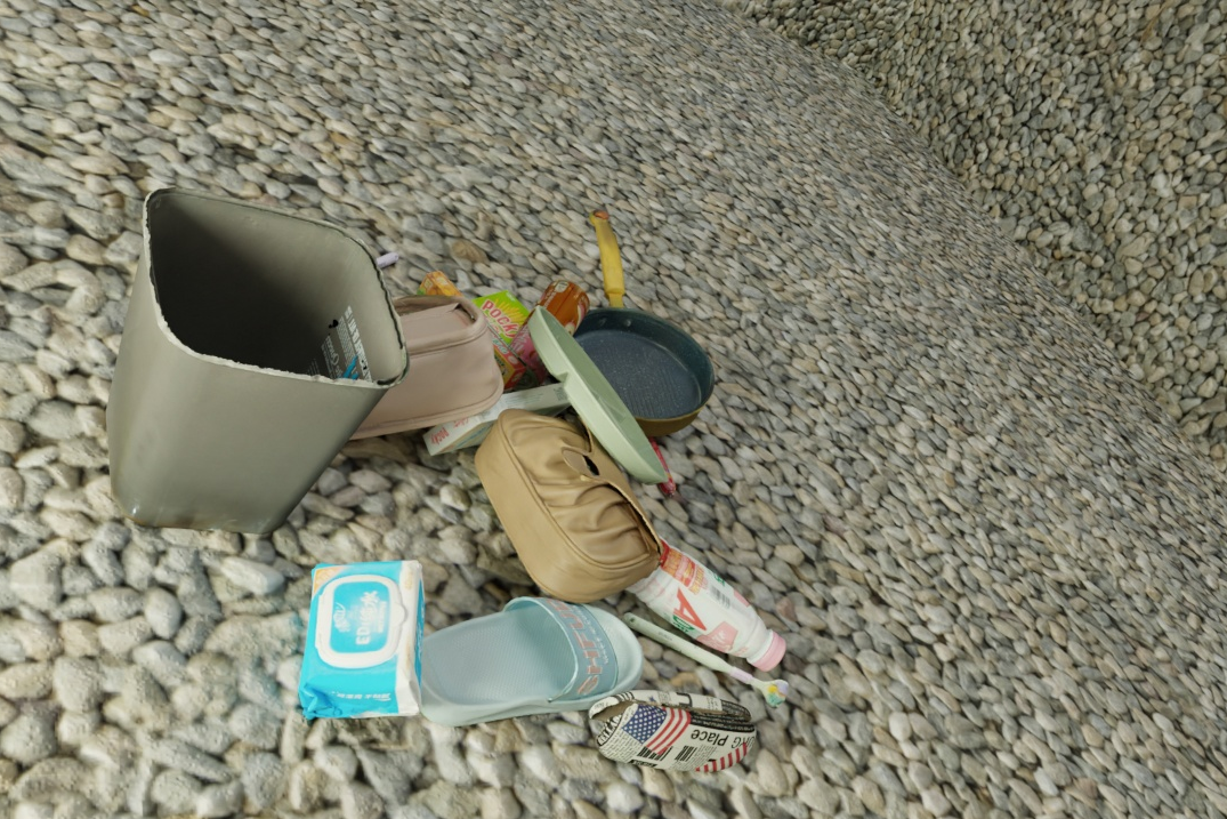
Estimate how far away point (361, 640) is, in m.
0.788
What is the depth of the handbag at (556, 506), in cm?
100.1
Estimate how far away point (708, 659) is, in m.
1.041
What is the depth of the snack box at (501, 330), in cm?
117.0
